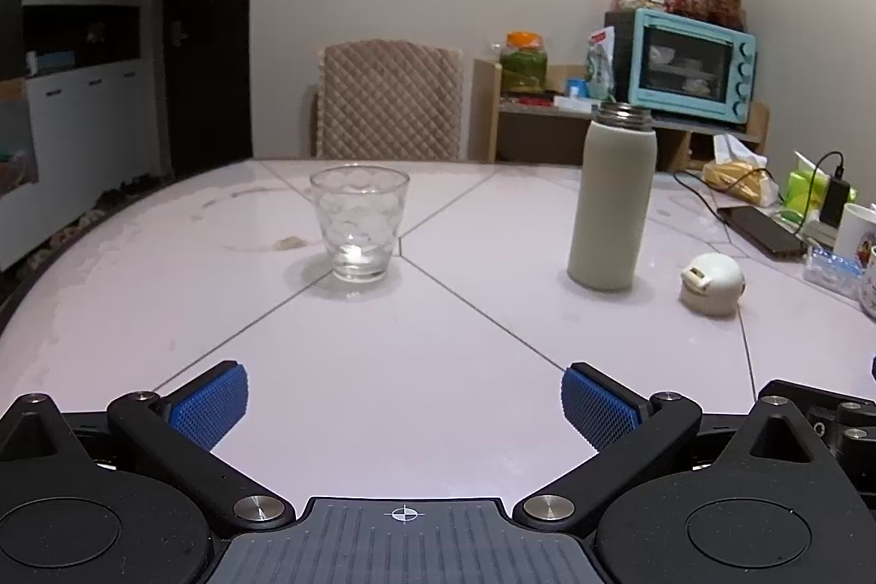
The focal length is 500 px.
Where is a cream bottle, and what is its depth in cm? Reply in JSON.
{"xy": [612, 200], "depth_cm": 39.2}
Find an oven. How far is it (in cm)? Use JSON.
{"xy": [692, 75], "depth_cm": 122.4}
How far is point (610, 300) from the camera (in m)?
0.41
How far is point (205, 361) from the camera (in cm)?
31.7
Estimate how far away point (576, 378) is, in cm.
12.4
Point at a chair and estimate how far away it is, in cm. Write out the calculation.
Location: (389, 108)
Edges: (318, 98), (463, 102)
Apparent span = √((463 - 318)² + (102 - 98)²) = 145 px
Actual span ≈ 42.2 cm
Distance = focal length × actual span / apparent span = 500 × 42.2 / 145 = 145.5 cm
